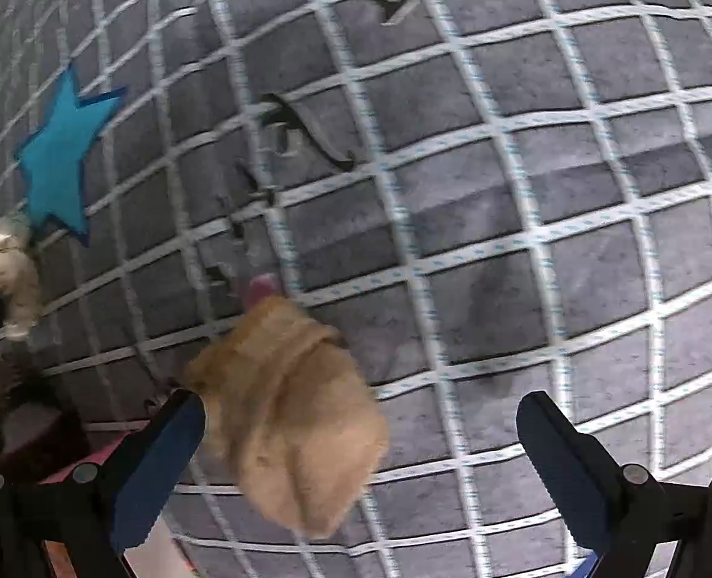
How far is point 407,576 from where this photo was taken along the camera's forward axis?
0.499ft

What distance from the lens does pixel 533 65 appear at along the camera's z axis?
0.116m

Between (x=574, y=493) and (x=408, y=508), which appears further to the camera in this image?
(x=408, y=508)

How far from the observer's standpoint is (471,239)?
13.1 cm

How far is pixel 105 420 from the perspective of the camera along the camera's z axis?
186mm

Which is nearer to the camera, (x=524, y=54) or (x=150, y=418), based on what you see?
(x=524, y=54)

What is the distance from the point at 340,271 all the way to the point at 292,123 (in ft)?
0.208

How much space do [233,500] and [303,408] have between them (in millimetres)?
100

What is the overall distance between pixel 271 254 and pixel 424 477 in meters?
0.115

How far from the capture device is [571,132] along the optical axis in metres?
0.116

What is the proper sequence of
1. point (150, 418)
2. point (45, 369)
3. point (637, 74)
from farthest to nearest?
point (45, 369), point (150, 418), point (637, 74)

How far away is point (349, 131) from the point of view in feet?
0.444

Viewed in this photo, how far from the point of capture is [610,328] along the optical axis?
0.402 ft

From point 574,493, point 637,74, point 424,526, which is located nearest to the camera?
point 574,493

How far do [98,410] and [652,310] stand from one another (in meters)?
0.296

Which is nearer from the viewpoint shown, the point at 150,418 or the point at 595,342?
the point at 595,342

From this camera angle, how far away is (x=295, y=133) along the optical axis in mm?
140

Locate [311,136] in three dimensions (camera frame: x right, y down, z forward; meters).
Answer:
(-0.018, -0.060, 0.139)

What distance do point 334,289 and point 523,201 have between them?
79mm

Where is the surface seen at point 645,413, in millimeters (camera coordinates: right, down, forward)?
(125, 54, 121)

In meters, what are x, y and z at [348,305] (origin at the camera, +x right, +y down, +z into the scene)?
(-0.003, 0.006, 0.144)

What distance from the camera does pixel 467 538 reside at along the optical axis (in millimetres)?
145

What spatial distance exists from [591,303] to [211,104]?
180 mm
